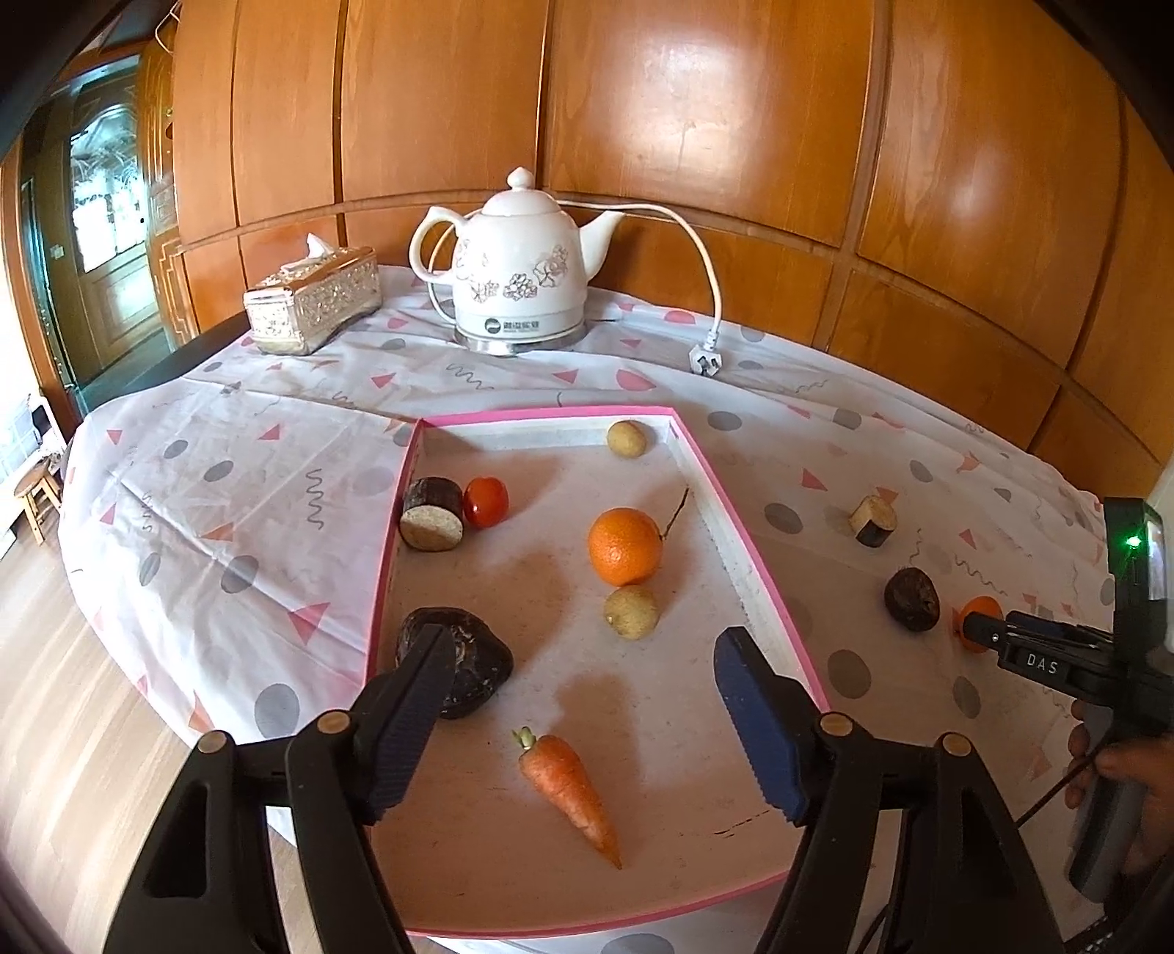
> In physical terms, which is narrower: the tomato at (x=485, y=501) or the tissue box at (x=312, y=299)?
The tomato.
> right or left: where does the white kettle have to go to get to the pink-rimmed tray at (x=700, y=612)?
Right.
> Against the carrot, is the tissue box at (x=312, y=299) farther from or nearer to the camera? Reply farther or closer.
Farther.
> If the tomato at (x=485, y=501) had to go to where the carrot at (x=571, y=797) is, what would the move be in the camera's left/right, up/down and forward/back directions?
Right: 1.9 inches, down: 4.3 inches, back: 4.0 inches.
